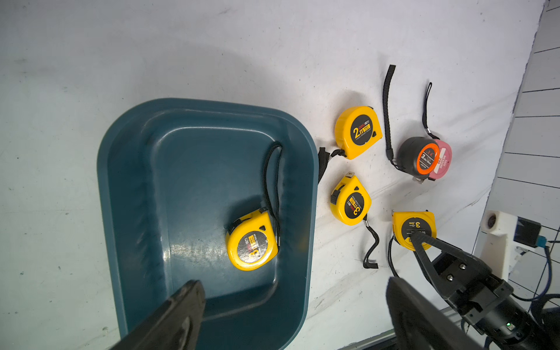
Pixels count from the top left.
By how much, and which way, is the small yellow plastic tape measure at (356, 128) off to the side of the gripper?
Roughly 87 mm right.
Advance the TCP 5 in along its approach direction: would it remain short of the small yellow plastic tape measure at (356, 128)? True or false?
true
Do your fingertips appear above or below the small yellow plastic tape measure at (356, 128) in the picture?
The fingertips appear below the small yellow plastic tape measure at (356, 128) in the picture.
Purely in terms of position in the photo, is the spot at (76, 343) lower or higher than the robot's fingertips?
In the photo, the spot at (76, 343) appears lower than the robot's fingertips.
